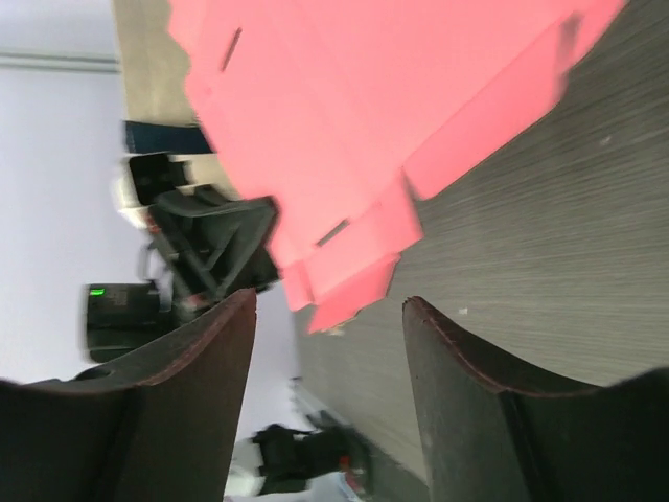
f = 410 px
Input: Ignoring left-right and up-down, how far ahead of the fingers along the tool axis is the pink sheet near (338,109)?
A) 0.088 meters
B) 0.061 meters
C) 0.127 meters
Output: A) 0.088 meters
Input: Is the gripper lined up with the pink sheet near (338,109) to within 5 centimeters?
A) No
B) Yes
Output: B) Yes
